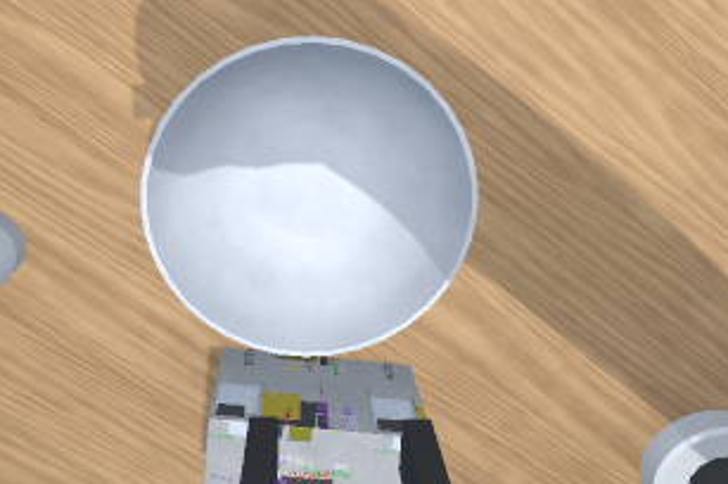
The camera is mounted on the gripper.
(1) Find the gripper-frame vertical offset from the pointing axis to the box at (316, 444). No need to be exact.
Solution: down by 132 mm
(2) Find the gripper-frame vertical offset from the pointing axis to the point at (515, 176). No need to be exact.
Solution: up by 4 mm
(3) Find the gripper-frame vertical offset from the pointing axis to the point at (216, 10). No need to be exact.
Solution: up by 100 mm
